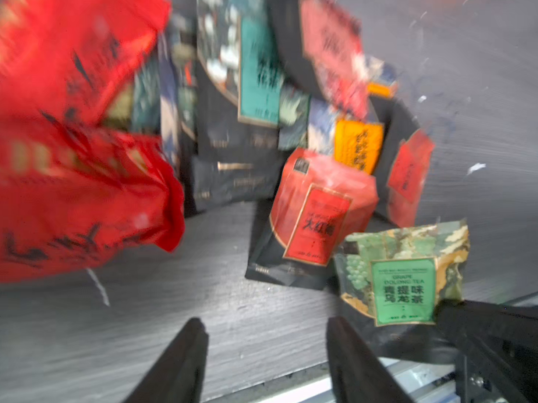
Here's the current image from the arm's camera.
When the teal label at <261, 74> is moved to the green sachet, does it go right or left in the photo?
right

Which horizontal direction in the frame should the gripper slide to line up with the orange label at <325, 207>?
right

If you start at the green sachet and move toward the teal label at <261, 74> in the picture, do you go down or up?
up

